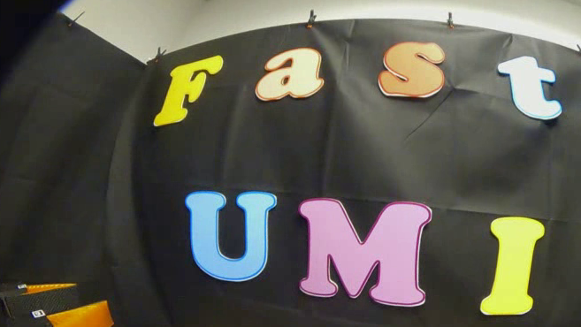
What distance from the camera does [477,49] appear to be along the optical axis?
0.753 meters

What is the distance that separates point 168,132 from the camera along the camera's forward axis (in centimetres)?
105.6

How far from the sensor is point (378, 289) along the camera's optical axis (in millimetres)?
645

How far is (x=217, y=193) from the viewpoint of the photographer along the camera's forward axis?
0.906 metres

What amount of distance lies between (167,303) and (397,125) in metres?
1.092

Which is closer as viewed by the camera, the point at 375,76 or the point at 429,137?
the point at 429,137

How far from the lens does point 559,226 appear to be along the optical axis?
49.4cm

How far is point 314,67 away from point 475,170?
631mm

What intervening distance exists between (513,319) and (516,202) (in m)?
0.385

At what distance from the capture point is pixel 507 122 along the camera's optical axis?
0.642 m

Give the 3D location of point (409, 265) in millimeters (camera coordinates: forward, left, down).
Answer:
(628, -298, 293)

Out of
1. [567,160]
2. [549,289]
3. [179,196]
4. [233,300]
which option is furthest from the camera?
[179,196]

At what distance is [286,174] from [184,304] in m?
0.667

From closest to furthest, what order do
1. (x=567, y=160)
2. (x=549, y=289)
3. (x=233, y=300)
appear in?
(x=549, y=289)
(x=567, y=160)
(x=233, y=300)

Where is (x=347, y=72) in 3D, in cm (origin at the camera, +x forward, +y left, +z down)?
(86.6, -16.0, -33.6)

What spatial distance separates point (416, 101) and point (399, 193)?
0.321m

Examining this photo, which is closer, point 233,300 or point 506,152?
point 506,152

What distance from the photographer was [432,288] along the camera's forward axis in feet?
1.940

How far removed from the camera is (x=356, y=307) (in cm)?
66.2

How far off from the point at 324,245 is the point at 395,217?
0.700ft

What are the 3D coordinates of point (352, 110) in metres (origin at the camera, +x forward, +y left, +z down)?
(0.809, -0.170, -0.178)

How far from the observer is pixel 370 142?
76.5cm

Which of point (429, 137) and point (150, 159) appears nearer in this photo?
point (429, 137)
